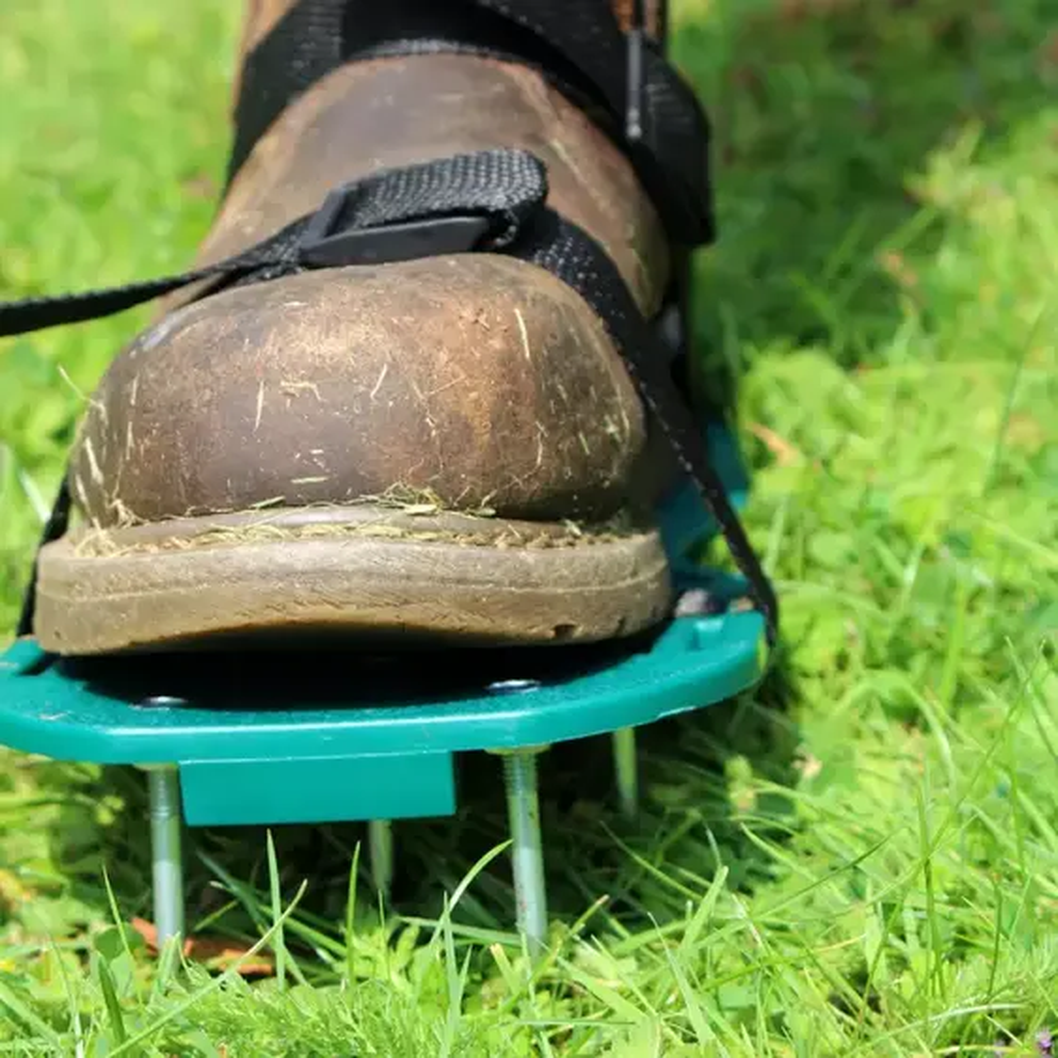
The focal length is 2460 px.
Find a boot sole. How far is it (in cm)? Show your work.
Position in the image: (347, 578)
Opposite edges: (42, 584), (669, 578)
Size in pixels = √((669 − 42)² + (584 − 578)²) = 627 px
Real size ≈ 10.6 cm
Distance from the camera = focal length × real size / size in pixels = 2460 × 10.6 / 627 = 41.6 cm
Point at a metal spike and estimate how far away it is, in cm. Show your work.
Position in the image: (526, 848)
Opposite edges: (518, 750), (535, 955)
Size in pixels = √((535 − 518)² + (955 − 750)²) = 206 px
Real size ≈ 3.5 cm
Distance from the camera = focal length × real size / size in pixels = 2460 × 3.5 / 206 = 41.8 cm
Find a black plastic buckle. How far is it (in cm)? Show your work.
Position in the image: (383, 238)
Opposite edges: (300, 240), (488, 232)
Size in pixels = √((488 − 300)² + (240 − 232)²) = 188 px
Real size ≈ 3.5 cm
Distance from the camera = focal length × real size / size in pixels = 2460 × 3.5 / 188 = 45.8 cm
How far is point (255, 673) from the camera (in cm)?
44.1
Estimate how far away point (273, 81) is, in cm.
54.0
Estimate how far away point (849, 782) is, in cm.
46.6
